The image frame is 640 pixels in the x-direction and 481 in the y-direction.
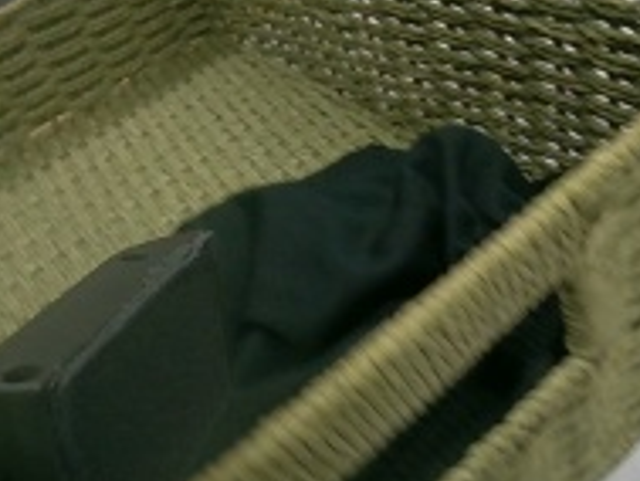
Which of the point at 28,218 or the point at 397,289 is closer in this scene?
the point at 397,289

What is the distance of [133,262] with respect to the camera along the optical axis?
0.095 meters

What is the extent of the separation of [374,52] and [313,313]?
0.612 feet

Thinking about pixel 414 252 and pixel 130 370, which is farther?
pixel 414 252

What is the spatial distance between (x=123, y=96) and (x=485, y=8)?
0.269 m

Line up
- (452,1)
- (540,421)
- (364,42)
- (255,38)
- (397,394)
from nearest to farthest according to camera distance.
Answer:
(397,394) < (540,421) < (452,1) < (364,42) < (255,38)

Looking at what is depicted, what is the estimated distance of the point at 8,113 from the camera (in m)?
0.447

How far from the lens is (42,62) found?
0.444 meters

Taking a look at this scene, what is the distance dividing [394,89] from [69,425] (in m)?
0.291

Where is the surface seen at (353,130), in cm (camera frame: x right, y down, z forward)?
(1.8, -5.4, 37.5)

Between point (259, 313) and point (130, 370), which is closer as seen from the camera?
point (130, 370)

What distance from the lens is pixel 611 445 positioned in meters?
0.199

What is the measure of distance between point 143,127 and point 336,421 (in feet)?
1.117

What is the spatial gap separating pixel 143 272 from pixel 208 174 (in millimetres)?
299

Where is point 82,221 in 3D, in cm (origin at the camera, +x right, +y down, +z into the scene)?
(-11.2, -0.8, 38.8)

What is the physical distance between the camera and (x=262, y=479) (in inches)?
4.65

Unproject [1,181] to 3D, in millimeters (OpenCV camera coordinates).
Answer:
(-165, -30, 438)

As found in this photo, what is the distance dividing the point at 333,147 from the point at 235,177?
0.050 metres

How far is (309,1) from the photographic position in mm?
366

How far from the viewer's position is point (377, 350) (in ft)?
0.402

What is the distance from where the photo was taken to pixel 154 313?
0.283 feet

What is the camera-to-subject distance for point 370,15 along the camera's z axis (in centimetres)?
32.8

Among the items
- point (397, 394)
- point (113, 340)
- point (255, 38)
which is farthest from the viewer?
point (255, 38)
